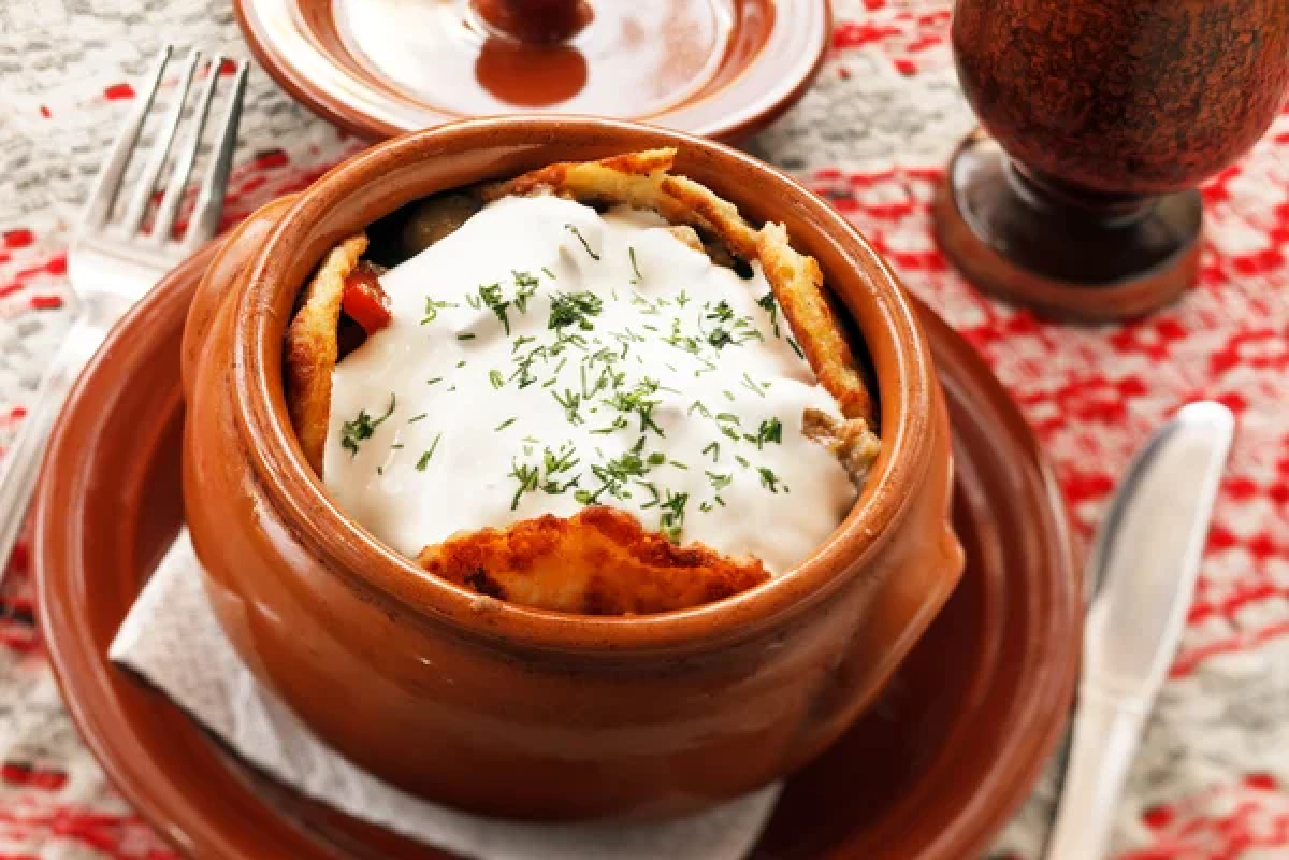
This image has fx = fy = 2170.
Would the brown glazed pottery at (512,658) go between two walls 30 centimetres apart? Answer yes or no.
yes
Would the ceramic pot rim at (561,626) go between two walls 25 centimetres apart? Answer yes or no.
yes
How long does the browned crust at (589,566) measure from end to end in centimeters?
5.6 centimetres
